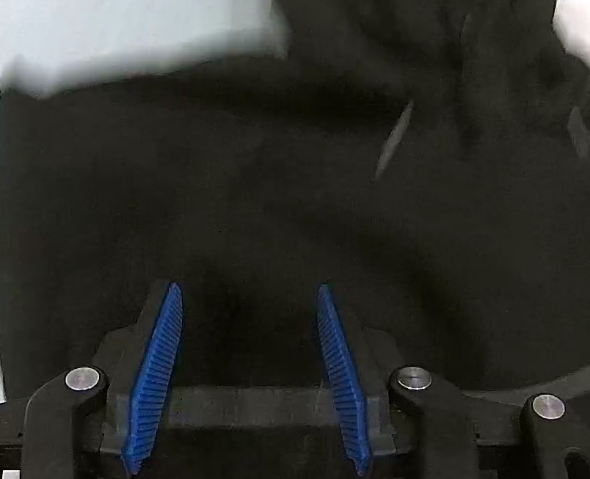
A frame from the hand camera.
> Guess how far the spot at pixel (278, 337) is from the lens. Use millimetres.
Approx. 174 millimetres
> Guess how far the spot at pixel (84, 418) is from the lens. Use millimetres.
Approx. 70 millimetres
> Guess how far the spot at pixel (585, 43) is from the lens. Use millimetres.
Approx. 300 millimetres
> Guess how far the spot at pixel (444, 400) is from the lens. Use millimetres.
Approx. 76 millimetres
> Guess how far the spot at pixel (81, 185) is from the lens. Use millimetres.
Approx. 173 millimetres
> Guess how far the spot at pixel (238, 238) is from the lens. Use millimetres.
Approx. 181 millimetres
